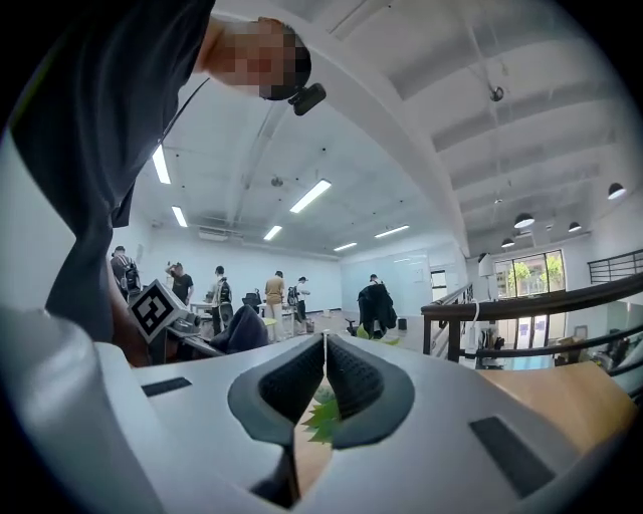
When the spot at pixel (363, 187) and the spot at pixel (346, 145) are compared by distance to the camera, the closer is the spot at pixel (346, 145).
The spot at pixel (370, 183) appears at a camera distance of 3.23m.
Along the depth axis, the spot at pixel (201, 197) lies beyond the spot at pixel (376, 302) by 0.96m.
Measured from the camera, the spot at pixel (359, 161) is 2.59m away.
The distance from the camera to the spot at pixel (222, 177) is 2.52m.
